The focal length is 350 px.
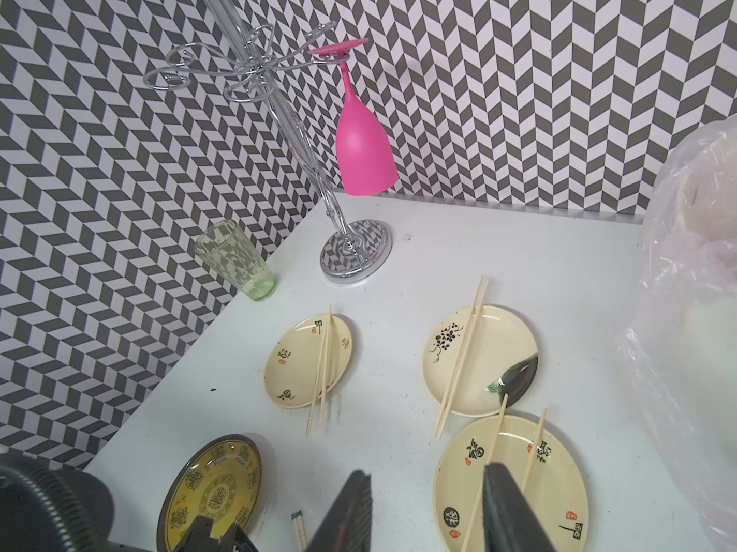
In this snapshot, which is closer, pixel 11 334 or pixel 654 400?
pixel 654 400

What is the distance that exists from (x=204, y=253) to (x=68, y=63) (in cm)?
31.4

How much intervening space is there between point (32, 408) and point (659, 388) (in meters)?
0.839

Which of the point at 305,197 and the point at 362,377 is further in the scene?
the point at 305,197

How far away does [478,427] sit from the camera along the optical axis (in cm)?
38.9

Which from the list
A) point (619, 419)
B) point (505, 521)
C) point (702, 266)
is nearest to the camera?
point (505, 521)

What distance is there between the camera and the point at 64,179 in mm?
598

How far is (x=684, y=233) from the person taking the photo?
0.182 m

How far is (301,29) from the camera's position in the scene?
24.63 inches

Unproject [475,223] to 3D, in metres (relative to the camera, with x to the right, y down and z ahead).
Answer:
(0.201, -0.090, 0.626)

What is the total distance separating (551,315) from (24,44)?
2.657 ft

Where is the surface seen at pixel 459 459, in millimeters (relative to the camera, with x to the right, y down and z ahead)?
(105, 195, 380)

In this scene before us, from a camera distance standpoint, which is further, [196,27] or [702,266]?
[196,27]

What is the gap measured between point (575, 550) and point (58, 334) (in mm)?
783

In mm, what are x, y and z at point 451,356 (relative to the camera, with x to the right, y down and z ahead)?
(117, 106, 468)

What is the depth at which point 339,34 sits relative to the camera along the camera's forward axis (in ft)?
1.926

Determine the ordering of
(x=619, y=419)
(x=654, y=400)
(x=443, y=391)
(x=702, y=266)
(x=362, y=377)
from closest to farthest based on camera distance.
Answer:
(x=702, y=266) → (x=654, y=400) → (x=619, y=419) → (x=443, y=391) → (x=362, y=377)

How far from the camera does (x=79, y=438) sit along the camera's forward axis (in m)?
0.664

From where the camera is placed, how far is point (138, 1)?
0.627m

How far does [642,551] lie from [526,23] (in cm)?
53.5

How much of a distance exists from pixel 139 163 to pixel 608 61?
0.743m

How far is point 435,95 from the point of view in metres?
0.557

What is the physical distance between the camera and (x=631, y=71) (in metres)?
0.377
